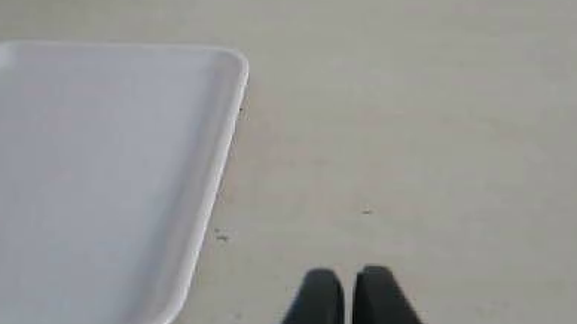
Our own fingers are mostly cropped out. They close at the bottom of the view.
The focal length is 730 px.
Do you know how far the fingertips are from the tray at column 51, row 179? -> 33.0 cm
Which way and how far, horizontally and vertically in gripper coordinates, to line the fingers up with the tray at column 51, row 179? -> left by 16.3 cm / down by 9.7 cm
